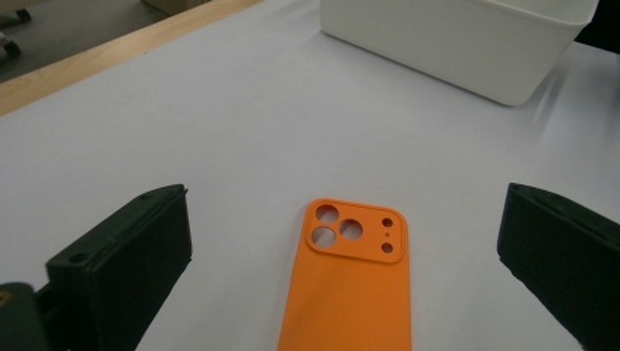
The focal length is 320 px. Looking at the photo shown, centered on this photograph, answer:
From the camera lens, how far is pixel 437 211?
25.1 cm

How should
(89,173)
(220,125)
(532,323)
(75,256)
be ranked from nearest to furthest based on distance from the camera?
1. (75,256)
2. (532,323)
3. (89,173)
4. (220,125)

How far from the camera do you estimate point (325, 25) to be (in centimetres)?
40.9

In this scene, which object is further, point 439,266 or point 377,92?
point 377,92

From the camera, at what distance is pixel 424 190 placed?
0.865ft

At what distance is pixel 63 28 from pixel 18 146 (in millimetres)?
1787

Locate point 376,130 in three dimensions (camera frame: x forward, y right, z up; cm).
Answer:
(30.8, 6.4, 4.3)

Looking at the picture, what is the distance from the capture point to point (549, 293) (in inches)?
2.92

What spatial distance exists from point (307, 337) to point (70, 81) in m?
0.395

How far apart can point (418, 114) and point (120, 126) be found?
0.292 m

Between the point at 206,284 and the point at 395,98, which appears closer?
the point at 206,284

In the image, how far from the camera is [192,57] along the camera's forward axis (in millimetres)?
375

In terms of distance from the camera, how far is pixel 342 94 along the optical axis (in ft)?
1.123

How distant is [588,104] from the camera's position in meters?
0.346

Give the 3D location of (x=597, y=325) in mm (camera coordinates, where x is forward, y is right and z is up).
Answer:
(64, 58, -30)

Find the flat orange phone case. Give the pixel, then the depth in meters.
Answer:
[353, 281], 0.201 meters

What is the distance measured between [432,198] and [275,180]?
0.129 meters

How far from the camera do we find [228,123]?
0.306 m
